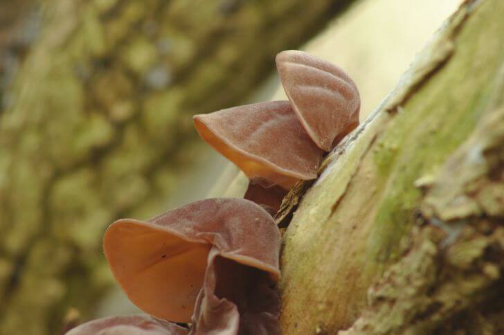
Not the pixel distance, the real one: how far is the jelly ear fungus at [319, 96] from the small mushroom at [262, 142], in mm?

Around 17 mm

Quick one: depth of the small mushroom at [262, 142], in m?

Around 0.179 m

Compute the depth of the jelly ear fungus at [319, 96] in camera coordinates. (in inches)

Around 7.2 in

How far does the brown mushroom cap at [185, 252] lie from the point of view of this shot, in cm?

Around 18.4 cm

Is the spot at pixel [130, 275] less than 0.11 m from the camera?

No

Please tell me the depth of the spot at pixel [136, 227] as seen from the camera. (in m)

Around 0.174 m

